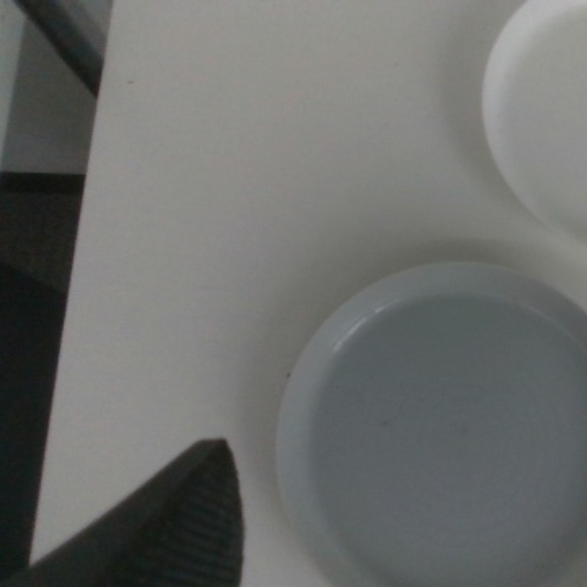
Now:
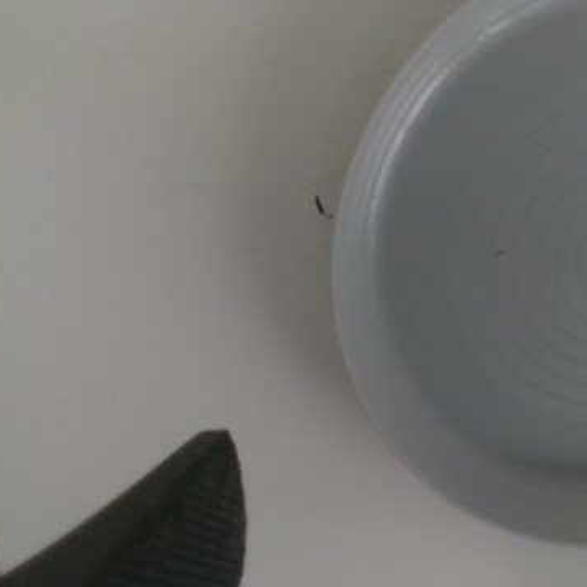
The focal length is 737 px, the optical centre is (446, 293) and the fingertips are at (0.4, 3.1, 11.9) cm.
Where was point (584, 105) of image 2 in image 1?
[442, 348]
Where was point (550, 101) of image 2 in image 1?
[423, 344]
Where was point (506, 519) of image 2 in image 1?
out of view
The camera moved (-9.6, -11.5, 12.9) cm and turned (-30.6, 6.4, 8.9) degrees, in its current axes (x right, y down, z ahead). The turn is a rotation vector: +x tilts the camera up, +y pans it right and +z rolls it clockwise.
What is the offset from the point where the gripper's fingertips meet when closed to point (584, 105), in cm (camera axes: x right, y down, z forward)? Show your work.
Same point in image 1: (442, 348)
Lens distortion: small
Corrected for the turn = (442, 348) rotated by (30.6, -6.4, -8.9) degrees = (328, -64)
Disparity in x = 328 − 584 = -256 px
Pixels from centre = 328 − 446 = -118 px
Depth = (focal length × move right − pixels from centre × move ahead) ÷ disparity = (737 × (-9.6) − (-118) × 12.9) ÷ (-256) = (-7075.2 − (-1522.2)) ÷ (-256) = -5553 ÷ (-256) = 21.7 cm
Right of the camera = (x − centre x) × depth ÷ focal length = (584 − 446) × 21.7 ÷ 737 = 4.1 cm
Down from the camera = (y − centre y) × depth ÷ focal length = (105 − 293) × 21.7 ÷ 737 = -5.5 cm
From the fingertips = (right, down, depth) − fingertips = (4.1, -5.5, 21.7) − (0.4, 3.1, 11.9) = (3.7, -8.6, 9.8) cm
Would the fingertips close on that exact spot? no
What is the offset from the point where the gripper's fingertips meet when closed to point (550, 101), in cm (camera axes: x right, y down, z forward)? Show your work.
Same point in image 1: (423, 344)
Lens distortion: small
Corrected for the turn = (423, 344) rotated by (30.6, -6.4, -8.9) degrees = (306, -66)
Disparity in x = 306 − 550 = -244 px
Pixels from centre = 306 − 446 = -140 px
Depth = (focal length × move right − pixels from centre × move ahead) ÷ disparity = (737 × (-9.6) − (-140) × 12.9) ÷ (-244) = (-7075.2 − (-1806)) ÷ (-244) = -5269.2 ÷ (-244) = 21.6 cm
Right of the camera = (x − centre x) × depth ÷ focal length = (550 − 446) × 21.6 ÷ 737 = 3.0 cm
Down from the camera = (y − centre y) × depth ÷ focal length = (101 − 293) × 21.6 ÷ 737 = -5.6 cm
From the fingertips = (right, down, depth) − fingertips = (3.0, -5.6, 21.6) − (0.4, 3.1, 11.9) = (2.6, -8.7, 9.7) cm
Would the fingertips close on that exact spot? no
